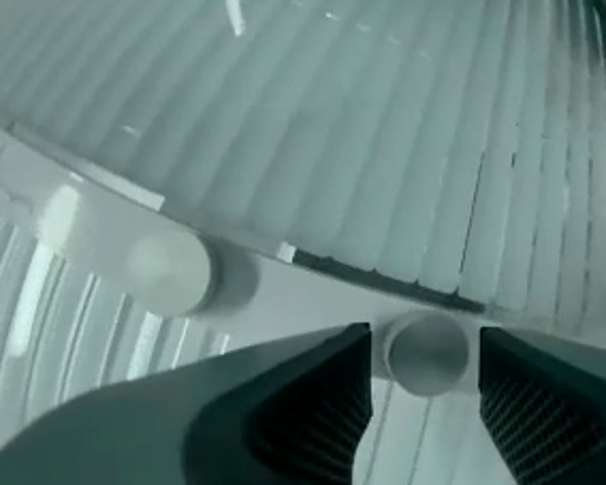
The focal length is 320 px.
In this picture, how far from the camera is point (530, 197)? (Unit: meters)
around 0.137 m

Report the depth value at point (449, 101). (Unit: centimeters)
around 14.8 cm

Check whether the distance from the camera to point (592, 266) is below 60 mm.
no

